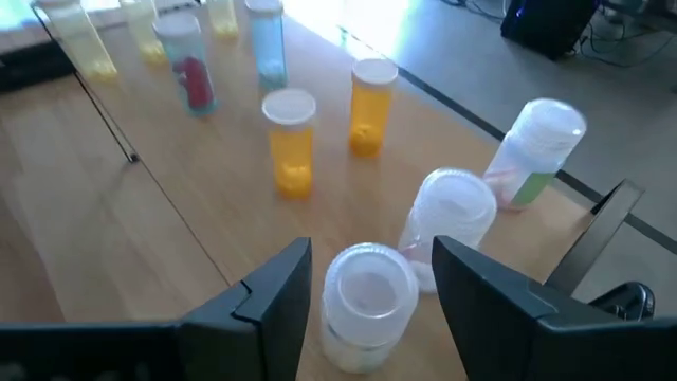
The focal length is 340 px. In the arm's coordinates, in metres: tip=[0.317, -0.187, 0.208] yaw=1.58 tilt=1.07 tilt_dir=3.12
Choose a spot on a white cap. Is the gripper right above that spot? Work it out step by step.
White cap: at (288, 106)
Spot straight below the gripper: (370, 282)
Error right in the image ≈ -0.038 m
Error up in the image ≈ 0.082 m
Image right, in the arm's axes = (cos(yaw), sin(yaw)) = (cos(1.58), sin(1.58)) = (-0.009, 1.000)
Image up, in the arm's axes = (-sin(yaw), cos(yaw)) = (-1.000, -0.009)
Move = error right × image right + error up × image up = -0.038 × (-0.009, 1.000) + 0.082 × (-1.000, -0.009) = (-0.082, -0.039) m
Target = tip + move = (0.317, -0.187) + (-0.082, -0.039) = (0.235, -0.226) m
Distance to move = √((-0.082)² + (-0.039)²) = 0.091 m
Lined up (within 0.02 m)? 0.091 ≥ 0.02, so no
